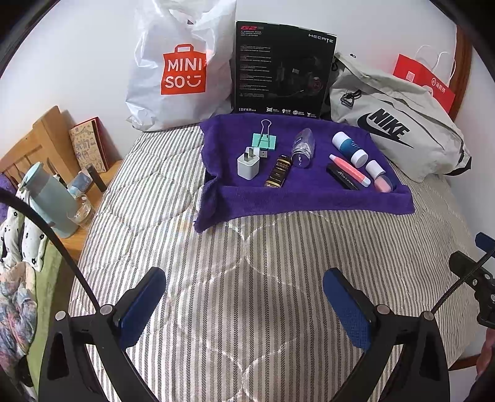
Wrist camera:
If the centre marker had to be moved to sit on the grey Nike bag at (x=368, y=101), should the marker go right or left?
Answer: Right
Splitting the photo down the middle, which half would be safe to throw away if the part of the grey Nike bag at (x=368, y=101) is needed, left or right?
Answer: Left
